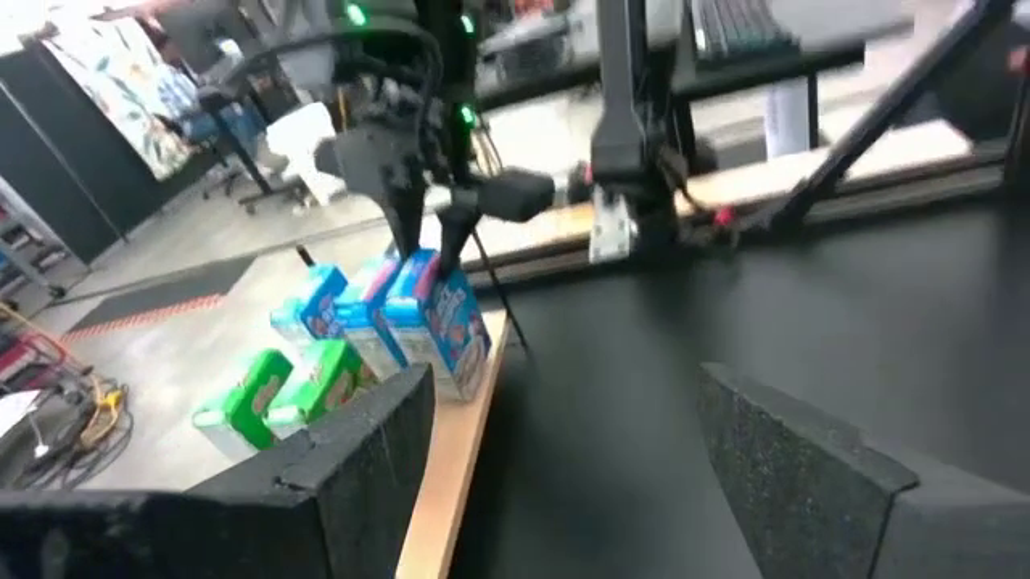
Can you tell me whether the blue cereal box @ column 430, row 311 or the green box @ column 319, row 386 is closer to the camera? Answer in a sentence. Comparing the blue cereal box @ column 430, row 311 with the green box @ column 319, row 386, the nearer to the camera is the green box.
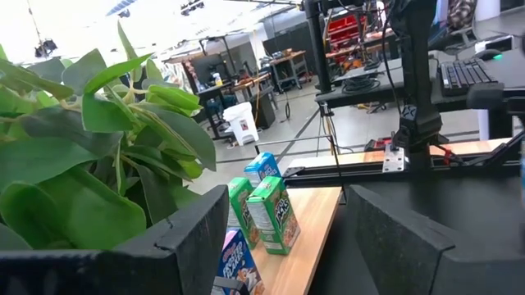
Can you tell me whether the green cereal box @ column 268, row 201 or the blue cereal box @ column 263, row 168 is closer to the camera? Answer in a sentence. Comparing the green cereal box @ column 268, row 201 with the blue cereal box @ column 263, row 168, the nearer to the camera is the green cereal box.
